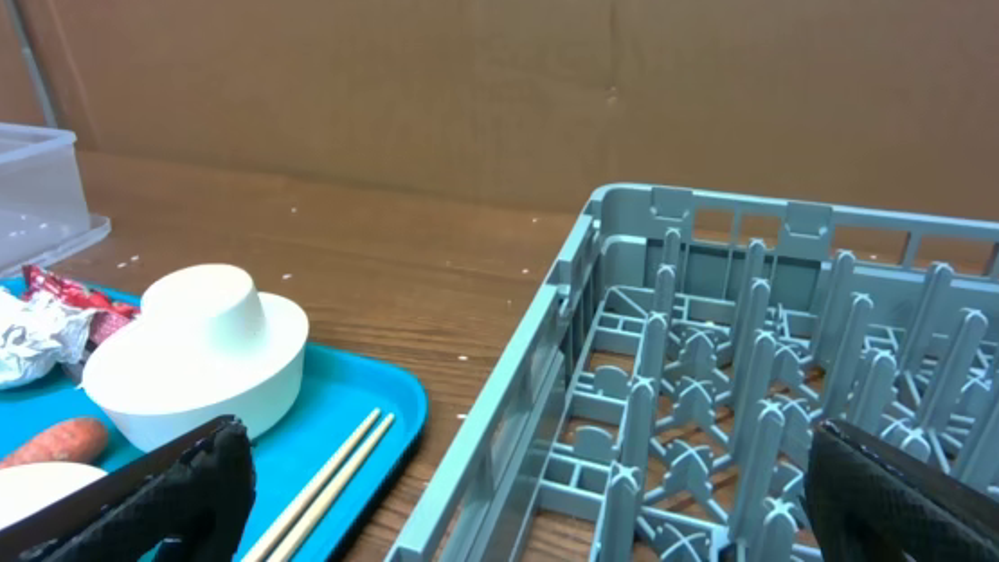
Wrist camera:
Q1. If the white tissue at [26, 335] were removed, would the number of items to the right of the gripper, from the camera's view, go down?
A1. no

Q2. Drag the white tissue horizontally toward the nearest side edge of the frame. Which of its sides is at the back, left or right?
A2. right

